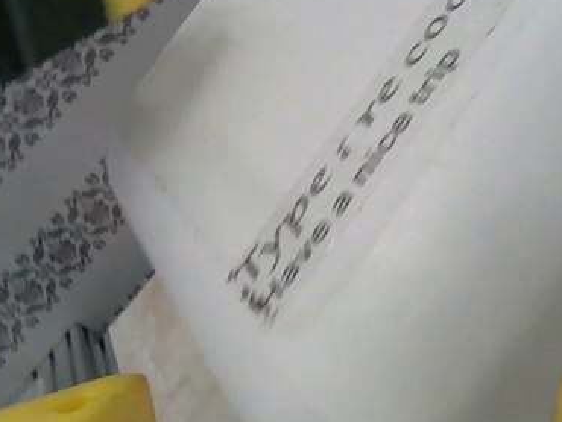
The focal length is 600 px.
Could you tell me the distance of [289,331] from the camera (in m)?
0.144

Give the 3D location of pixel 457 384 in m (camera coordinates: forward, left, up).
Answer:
(0.125, -0.037, -0.037)

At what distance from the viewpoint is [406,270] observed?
0.429ft

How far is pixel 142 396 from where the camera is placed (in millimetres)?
94

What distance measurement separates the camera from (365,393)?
130mm

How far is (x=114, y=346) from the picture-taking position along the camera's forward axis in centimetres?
65.7

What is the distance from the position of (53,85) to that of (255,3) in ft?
1.498

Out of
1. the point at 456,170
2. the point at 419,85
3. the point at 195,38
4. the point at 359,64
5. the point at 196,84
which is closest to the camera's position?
the point at 456,170

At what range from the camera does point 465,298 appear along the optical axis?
125mm

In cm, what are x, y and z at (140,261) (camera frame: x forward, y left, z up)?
(75.7, 16.9, -6.1)

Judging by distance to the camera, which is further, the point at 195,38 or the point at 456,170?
the point at 195,38

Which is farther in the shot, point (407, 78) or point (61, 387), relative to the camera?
point (61, 387)

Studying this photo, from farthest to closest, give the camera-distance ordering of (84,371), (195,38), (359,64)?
1. (84,371)
2. (195,38)
3. (359,64)

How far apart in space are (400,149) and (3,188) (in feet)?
2.025

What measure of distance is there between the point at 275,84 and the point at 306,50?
0.016 m

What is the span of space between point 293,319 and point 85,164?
23.44 inches

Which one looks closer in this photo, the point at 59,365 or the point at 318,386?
the point at 318,386

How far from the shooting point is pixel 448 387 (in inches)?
4.91

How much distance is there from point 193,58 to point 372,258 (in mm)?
169

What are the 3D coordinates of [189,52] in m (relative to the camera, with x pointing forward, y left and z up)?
(0.281, 0.042, 0.074)

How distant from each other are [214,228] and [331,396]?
0.074m

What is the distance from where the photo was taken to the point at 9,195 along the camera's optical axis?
2.209ft

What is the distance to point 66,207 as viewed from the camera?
0.701m
